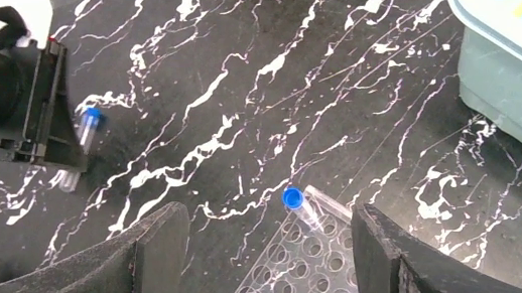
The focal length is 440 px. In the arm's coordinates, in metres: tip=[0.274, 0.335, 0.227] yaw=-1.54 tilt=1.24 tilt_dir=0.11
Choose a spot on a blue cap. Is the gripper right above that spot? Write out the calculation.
Blue cap: pixel (293, 196)
Spot straight below the gripper: (337, 275)
Offset right in the picture ~ -0.016 m
Offset up in the picture ~ 0.041 m
Picture right, in the arm's axes = (cos(yaw), sin(yaw)) = (cos(-1.54), sin(-1.54)) = (0.031, -1.000)
Picture up, in the arm's axes = (-sin(yaw), cos(yaw)) = (1.000, 0.031)
Move = offset right * picture right + offset up * picture up = -0.016 * (0.031, -1.000) + 0.041 * (1.000, 0.031) = (0.041, 0.017) m
Target = tip + move = (0.274, 0.335) + (0.041, 0.017) = (0.315, 0.352) m
Length of the move = sqrt(0.041**2 + 0.017**2) = 0.044 m
Lined up (within 0.02 m)? 0.044 >= 0.02, so no
